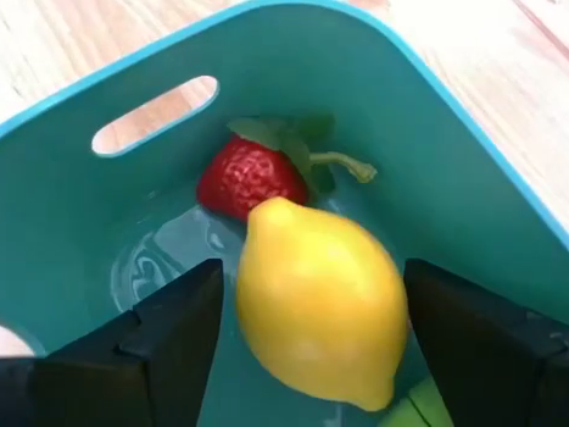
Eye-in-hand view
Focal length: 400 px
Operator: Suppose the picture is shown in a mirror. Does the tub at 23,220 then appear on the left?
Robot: no
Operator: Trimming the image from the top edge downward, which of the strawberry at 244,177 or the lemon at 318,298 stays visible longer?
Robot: the lemon
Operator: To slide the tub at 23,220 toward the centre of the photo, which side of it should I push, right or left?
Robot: left
